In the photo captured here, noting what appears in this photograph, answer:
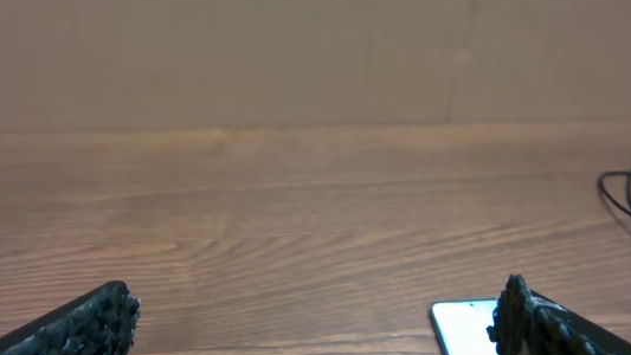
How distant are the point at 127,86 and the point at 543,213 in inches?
23.11

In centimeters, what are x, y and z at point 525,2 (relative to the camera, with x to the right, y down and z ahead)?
(30.9, -25.7, 55.1)

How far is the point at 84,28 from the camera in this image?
0.52m

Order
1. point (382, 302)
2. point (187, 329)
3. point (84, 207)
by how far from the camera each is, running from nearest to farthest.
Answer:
1. point (187, 329)
2. point (382, 302)
3. point (84, 207)

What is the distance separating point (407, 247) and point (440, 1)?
1.189 ft

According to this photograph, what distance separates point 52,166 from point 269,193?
0.970 feet

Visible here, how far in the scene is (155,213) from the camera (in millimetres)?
439

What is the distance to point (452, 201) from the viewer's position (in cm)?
46.9

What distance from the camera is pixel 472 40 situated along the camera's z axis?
57.5 centimetres

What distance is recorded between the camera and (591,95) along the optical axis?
64.3 cm

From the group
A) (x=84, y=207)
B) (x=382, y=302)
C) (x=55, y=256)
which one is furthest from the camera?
(x=84, y=207)

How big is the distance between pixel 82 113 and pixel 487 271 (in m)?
0.59

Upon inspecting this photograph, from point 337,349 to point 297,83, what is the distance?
0.40 meters

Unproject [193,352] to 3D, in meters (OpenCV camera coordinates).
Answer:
(-0.096, 0.137, 0.306)

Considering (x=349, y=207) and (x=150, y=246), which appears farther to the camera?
(x=349, y=207)

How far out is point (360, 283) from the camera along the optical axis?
1.194ft

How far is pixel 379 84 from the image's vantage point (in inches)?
23.56

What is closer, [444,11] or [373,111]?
[444,11]

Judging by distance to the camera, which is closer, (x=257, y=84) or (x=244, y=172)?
(x=244, y=172)

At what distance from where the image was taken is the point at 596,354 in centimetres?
6.6

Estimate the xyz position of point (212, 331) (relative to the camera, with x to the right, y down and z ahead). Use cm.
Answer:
(-8.5, 12.7, 32.0)

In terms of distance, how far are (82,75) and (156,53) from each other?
0.11 metres

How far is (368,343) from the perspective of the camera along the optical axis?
1.032 ft
